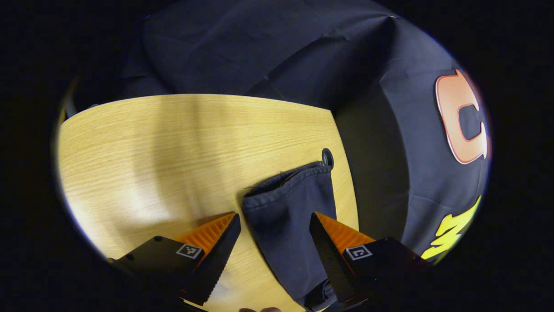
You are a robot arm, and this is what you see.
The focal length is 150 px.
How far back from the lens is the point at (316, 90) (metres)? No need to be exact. 0.47
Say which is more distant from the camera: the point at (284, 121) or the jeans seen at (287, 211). point at (284, 121)
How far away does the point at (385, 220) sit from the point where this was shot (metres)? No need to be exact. 0.35
